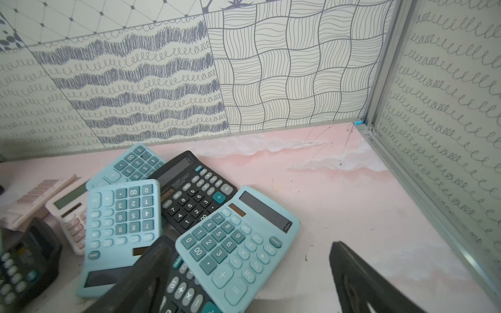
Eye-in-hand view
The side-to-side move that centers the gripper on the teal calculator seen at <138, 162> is 22 cm left.
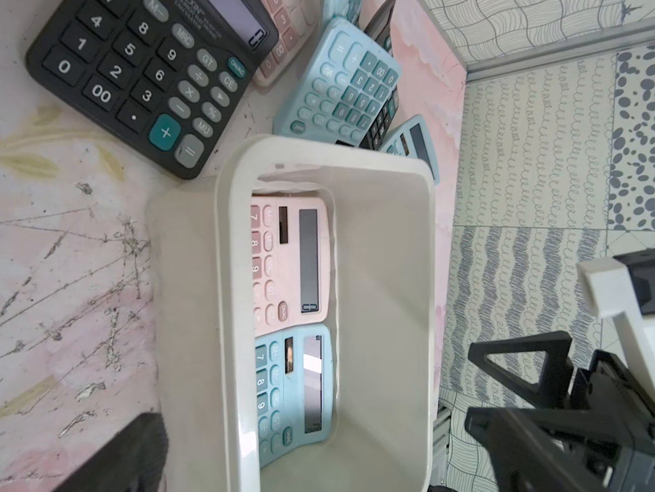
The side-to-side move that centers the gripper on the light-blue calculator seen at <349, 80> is 2 cm right.
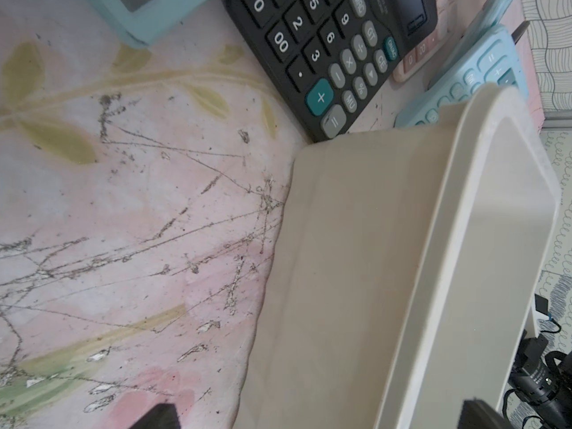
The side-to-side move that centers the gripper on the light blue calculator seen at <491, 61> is 16 cm right.
